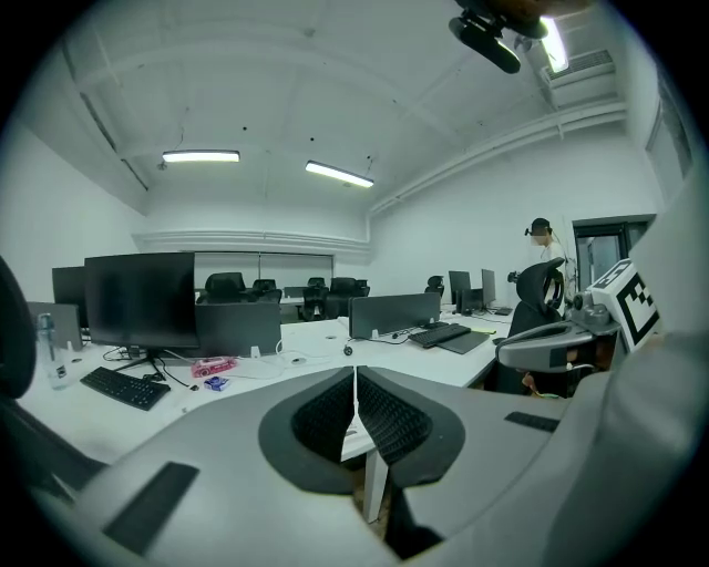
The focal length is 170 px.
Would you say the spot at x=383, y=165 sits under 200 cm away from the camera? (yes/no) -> No
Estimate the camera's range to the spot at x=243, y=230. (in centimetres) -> That's 278.9 cm.
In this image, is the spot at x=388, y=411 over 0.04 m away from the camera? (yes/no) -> Yes
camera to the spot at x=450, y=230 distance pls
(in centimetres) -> Around 249.5 cm.
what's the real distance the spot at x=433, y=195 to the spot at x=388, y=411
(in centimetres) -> Roughly 350.7 cm.
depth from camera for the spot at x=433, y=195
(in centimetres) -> Looks like 273.2 cm.
